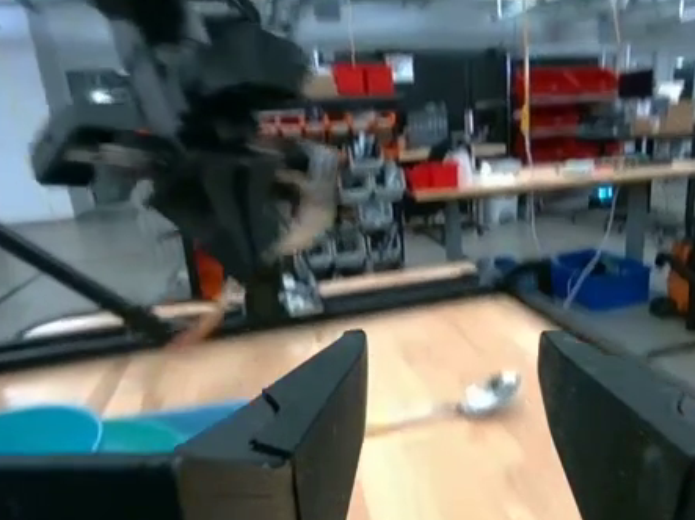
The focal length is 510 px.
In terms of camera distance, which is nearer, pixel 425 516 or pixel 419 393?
pixel 425 516

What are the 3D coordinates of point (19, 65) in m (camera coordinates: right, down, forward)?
(-2.956, -1.774, 4.926)

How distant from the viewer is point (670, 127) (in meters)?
3.427

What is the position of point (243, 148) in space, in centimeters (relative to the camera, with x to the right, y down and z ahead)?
(-6.6, -7.2, 33.7)

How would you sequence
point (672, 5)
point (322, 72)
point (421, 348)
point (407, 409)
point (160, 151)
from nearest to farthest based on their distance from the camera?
point (160, 151) → point (407, 409) → point (421, 348) → point (322, 72) → point (672, 5)

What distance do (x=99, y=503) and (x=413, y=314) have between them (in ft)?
2.329

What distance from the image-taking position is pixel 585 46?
472.6cm

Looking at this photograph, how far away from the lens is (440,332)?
66.1 centimetres

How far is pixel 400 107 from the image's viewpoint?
2.344 meters

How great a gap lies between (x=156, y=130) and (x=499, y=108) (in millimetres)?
4895

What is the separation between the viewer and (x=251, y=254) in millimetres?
313

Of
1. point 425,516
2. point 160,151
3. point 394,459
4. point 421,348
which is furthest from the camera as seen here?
point 421,348

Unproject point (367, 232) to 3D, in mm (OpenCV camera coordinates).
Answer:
(103, -129, 2406)

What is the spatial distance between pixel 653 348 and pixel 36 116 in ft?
17.844

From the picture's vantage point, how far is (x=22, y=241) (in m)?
0.653

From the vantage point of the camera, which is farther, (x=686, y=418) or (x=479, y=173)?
(x=479, y=173)

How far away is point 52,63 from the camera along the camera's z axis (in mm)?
4976

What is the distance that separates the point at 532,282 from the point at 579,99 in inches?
160.21

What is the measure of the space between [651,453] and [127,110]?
27.3 centimetres

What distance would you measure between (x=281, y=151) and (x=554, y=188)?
93.08 inches

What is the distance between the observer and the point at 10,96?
16.294ft

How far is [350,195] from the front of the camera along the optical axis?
232.2 cm

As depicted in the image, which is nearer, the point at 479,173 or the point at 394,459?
the point at 394,459
